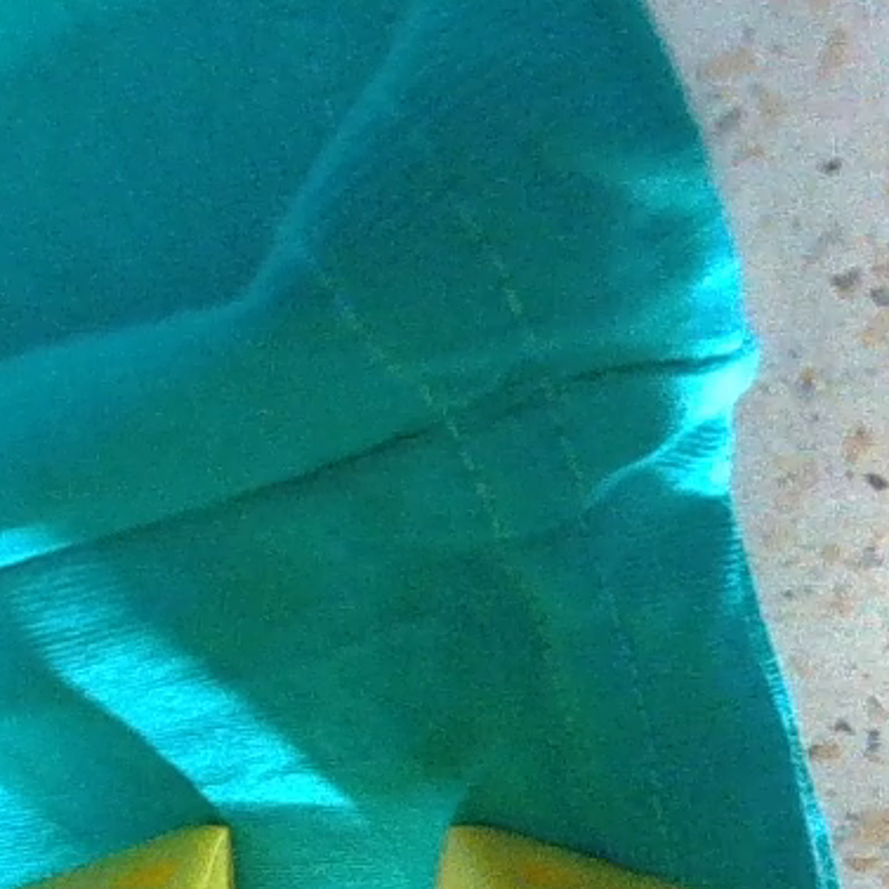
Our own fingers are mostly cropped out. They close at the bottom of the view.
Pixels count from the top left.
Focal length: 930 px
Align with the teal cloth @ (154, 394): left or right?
left
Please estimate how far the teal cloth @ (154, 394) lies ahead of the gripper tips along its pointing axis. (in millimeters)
6 millimeters
